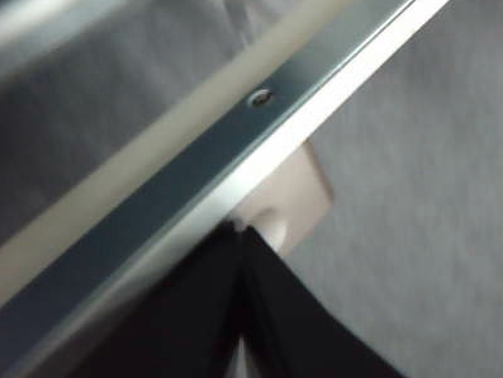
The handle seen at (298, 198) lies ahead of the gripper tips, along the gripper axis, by 2 centimetres.
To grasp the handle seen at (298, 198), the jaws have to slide right.
